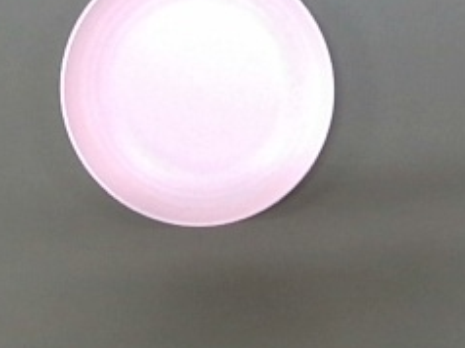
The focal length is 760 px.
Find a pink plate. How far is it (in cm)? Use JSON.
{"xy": [198, 88], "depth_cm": 56.5}
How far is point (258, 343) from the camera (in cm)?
58.7
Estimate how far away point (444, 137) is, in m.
0.564
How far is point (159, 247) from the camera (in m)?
0.583
